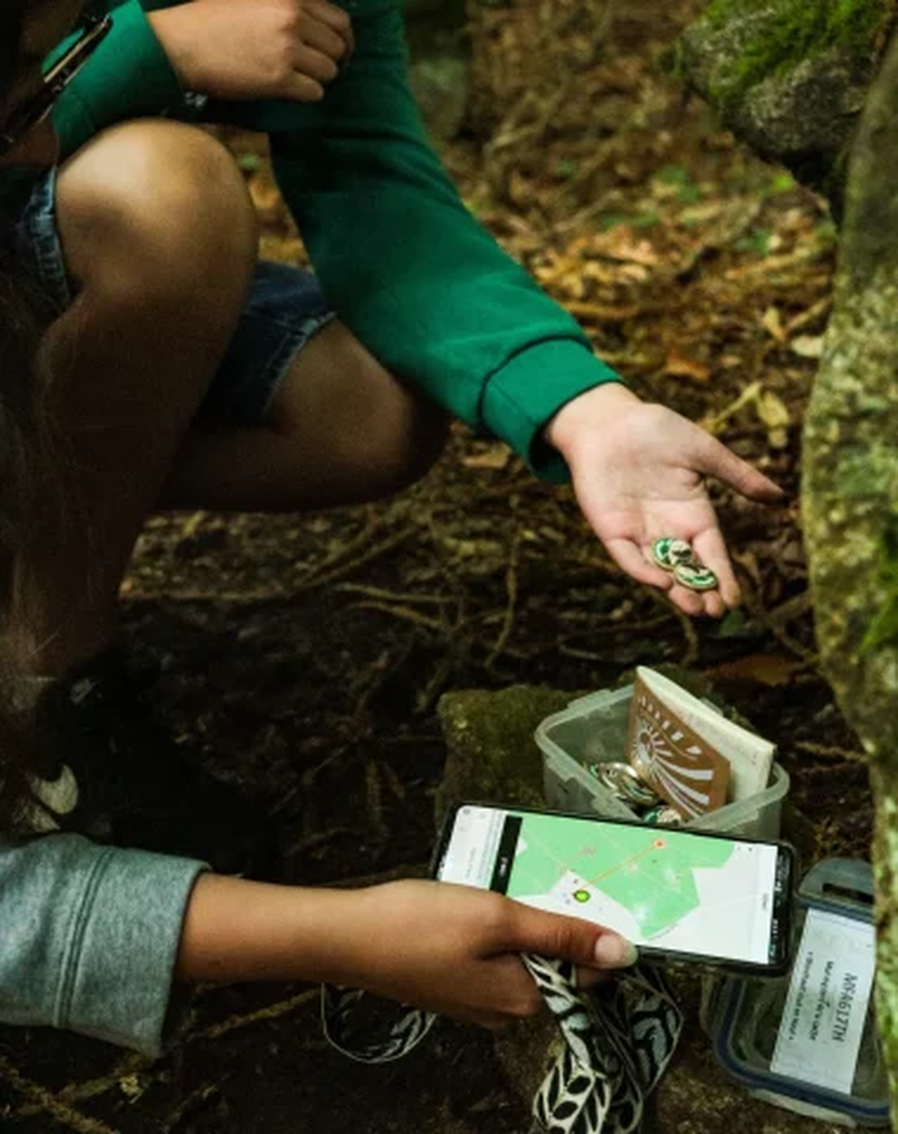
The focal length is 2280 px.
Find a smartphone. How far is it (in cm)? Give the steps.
Location: (632, 880)
Edges: (443, 837), (788, 917)
Apparent span = √((788 - 443)² + (917 - 837)²) = 354 px
True span ≈ 17.7 cm
Distance from the camera = focal length · true span / apparent span = 2280 · 17.7 / 354 = 114.0 cm
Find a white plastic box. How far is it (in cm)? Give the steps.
Location: (608, 745)
Edges: (537, 735), (778, 823)
Apparent span = √((778 - 537)² + (823 - 735)²) = 257 px
True span ≈ 14.4 cm
Distance from the camera = focal length · true span / apparent span = 2280 · 14.4 / 257 = 127.8 cm
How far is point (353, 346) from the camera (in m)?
1.442
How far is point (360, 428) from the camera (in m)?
1.455
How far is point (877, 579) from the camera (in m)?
0.932
